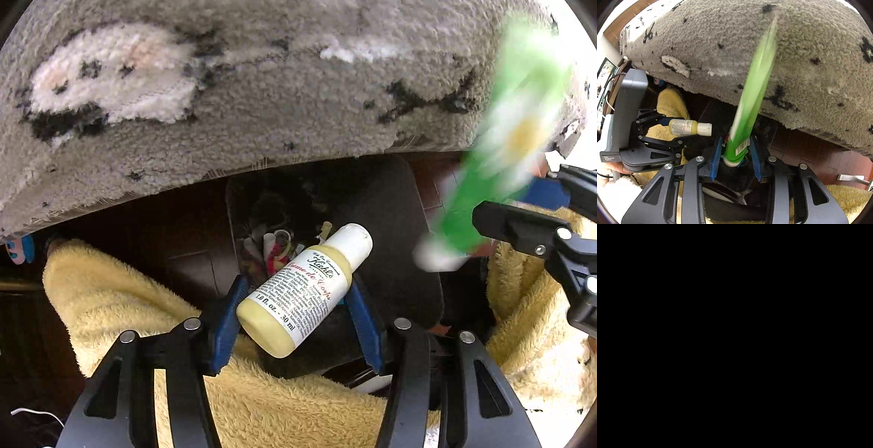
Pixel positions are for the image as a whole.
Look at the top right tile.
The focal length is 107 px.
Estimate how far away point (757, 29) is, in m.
0.068
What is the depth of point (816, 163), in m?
0.342
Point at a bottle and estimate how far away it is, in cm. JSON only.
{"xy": [683, 127], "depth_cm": 16.6}
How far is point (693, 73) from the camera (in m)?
0.172
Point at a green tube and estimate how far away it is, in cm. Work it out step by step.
Position in the image: (752, 96)
Edge pixels: (743, 88), (764, 94)
Size in the image = sqrt((764 - 743)^2 + (94 - 88)^2) = 22 px
Physical size ≈ 1.7 cm
Depth = focal length * physical size / size in the image = 107 * 1.7 / 22 = 8.3 cm
